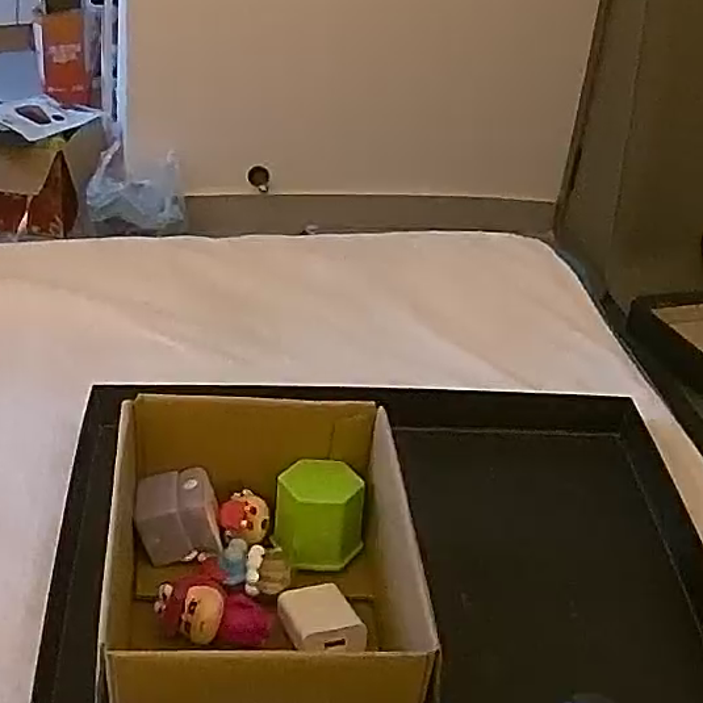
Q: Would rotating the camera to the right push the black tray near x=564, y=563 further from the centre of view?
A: no
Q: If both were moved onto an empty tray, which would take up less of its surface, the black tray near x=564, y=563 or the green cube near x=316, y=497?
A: the green cube
